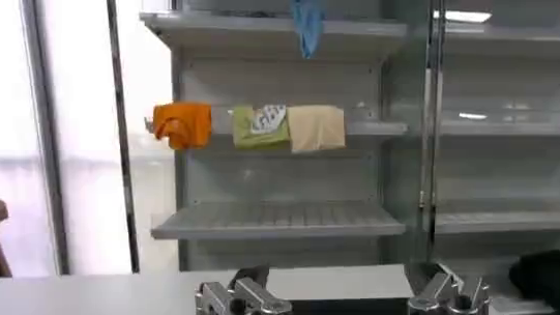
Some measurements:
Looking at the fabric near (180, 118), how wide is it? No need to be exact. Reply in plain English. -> roughly 7 inches
